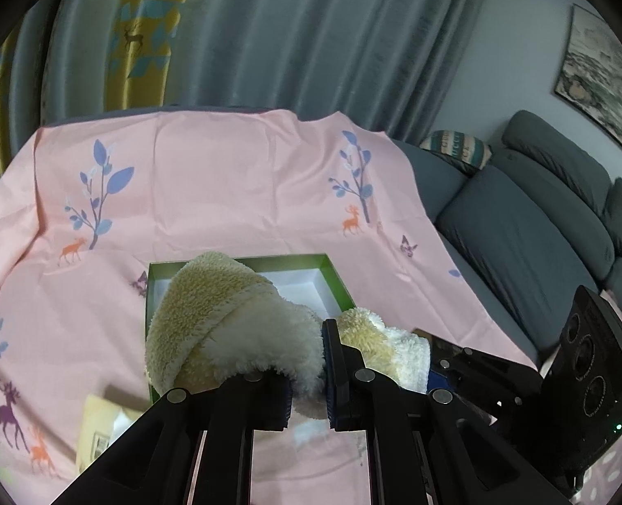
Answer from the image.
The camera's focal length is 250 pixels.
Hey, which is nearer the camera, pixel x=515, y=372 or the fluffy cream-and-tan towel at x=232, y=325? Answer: The fluffy cream-and-tan towel at x=232, y=325.
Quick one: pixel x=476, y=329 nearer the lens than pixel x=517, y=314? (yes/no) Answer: Yes.
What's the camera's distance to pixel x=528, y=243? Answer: 61.0 cm.
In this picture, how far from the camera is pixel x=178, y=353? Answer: 8.5 cm.
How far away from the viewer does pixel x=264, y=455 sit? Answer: 21.7 cm.
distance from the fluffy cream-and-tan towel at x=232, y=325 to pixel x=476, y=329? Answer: 61.5 cm.
